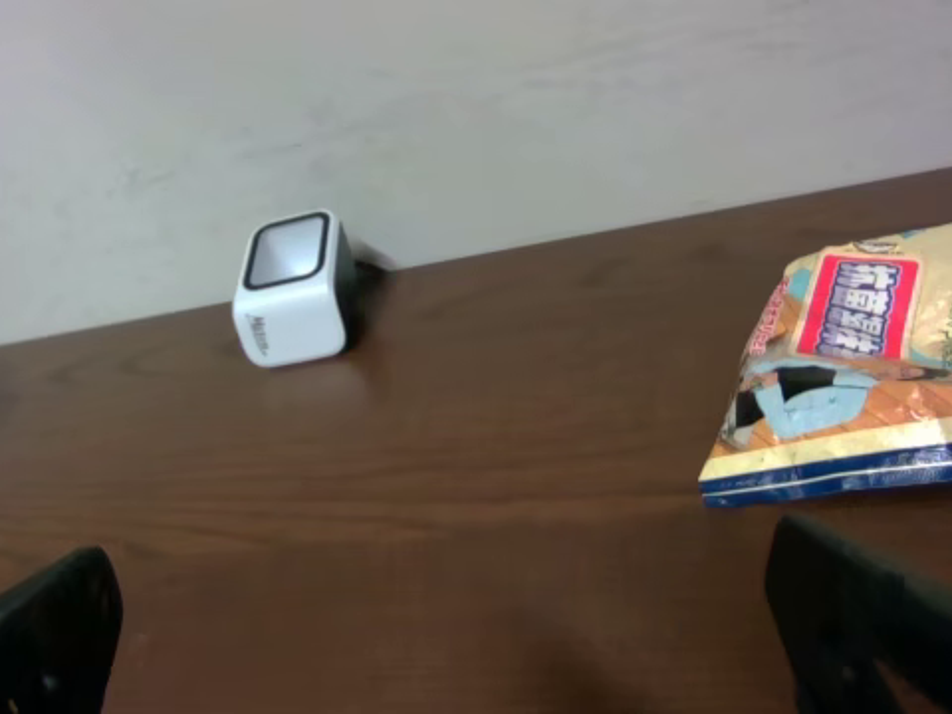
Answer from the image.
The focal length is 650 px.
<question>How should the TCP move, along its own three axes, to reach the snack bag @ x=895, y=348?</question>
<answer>0.226 meters to the right, 0.054 meters down and 0.211 meters forward</answer>
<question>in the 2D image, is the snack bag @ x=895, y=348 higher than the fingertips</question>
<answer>yes</answer>
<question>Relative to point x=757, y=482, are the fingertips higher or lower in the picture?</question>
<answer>lower</answer>
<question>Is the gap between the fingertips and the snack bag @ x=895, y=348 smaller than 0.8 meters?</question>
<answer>yes</answer>
